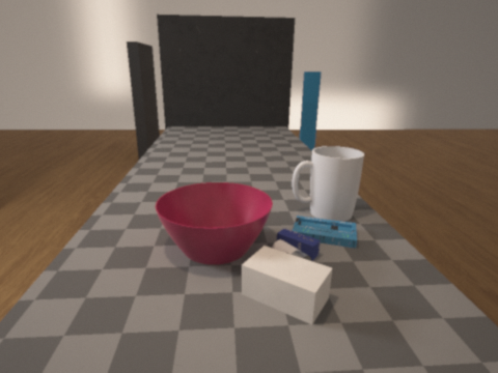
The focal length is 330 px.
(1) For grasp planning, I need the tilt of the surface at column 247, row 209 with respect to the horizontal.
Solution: roughly 64°
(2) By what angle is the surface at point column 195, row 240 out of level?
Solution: roughly 67°
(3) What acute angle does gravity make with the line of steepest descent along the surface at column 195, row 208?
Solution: roughly 26°
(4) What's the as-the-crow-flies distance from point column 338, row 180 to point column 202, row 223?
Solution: roughly 22.8 centimetres
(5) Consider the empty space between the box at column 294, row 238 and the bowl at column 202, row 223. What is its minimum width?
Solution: roughly 2.5 centimetres
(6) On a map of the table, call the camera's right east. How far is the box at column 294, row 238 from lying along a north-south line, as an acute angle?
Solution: roughly 52°
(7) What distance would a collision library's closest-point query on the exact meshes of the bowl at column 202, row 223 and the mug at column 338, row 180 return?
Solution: roughly 8.7 centimetres
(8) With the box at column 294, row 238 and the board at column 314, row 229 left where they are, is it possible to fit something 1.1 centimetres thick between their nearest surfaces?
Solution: yep
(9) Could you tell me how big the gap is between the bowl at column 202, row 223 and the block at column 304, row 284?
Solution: roughly 2.1 centimetres
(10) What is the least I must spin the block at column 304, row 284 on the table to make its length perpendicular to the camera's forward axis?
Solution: roughly 32°
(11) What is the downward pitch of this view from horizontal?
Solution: roughly 20°
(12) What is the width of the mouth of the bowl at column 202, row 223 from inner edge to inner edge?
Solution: roughly 15.7 centimetres
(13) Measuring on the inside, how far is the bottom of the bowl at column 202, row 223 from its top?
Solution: roughly 6.5 centimetres
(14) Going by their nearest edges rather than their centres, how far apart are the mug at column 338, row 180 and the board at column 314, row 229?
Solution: roughly 2.0 centimetres
